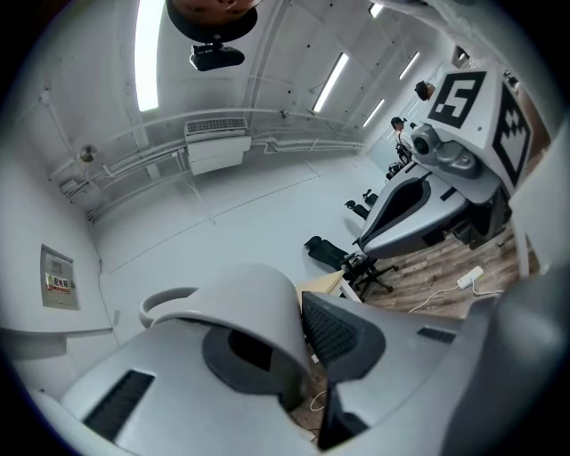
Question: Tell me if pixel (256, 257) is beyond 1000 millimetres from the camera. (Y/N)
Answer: Y

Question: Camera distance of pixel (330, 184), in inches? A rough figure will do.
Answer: 118 inches, roughly.

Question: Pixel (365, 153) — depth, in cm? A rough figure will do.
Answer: Approximately 466 centimetres.

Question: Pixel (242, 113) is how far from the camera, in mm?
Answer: Maybe 1785 millimetres.

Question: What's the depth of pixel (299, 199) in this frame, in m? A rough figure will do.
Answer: That's 2.38 metres.

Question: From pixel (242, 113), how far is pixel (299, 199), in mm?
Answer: Estimated: 1809 millimetres.

